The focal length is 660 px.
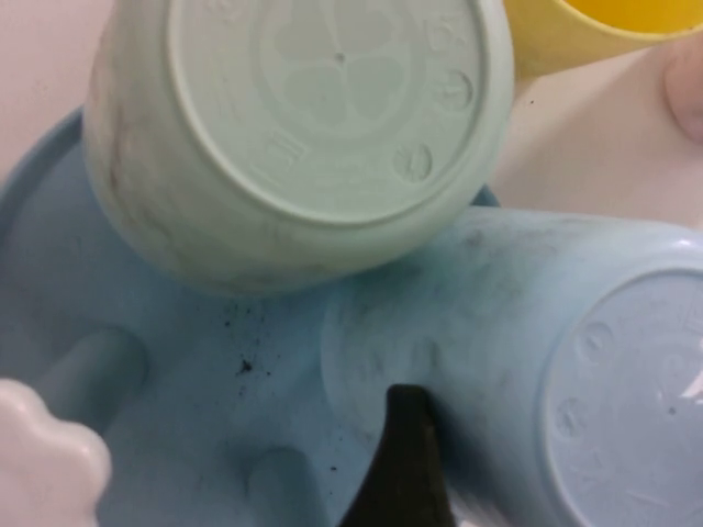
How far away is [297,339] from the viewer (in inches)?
9.42

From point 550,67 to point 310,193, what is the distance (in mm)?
165

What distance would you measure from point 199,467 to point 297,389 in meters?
0.042

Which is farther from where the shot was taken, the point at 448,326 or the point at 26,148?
the point at 26,148

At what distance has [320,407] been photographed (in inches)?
9.51

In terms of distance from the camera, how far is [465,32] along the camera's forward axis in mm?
110

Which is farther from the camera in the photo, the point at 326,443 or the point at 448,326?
the point at 326,443

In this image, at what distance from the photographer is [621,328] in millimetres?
100

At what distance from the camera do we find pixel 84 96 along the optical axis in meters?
0.227

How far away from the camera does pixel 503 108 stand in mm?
115

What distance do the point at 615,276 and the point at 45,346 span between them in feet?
0.607

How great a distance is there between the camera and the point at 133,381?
0.218 meters

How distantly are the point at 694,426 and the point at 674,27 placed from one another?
15.8 cm

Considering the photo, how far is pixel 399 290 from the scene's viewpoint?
0.138 metres

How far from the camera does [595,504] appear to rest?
0.099 metres

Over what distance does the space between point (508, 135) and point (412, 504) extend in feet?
0.687

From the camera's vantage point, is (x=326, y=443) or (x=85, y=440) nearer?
(x=85, y=440)

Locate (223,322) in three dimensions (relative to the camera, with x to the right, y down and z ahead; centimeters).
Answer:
(-4.3, 1.5, 23.3)

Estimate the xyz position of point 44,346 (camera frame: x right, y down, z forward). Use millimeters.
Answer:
(-99, 22, 220)

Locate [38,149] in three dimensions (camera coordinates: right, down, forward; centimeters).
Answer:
(-10.0, -4.2, 21.9)
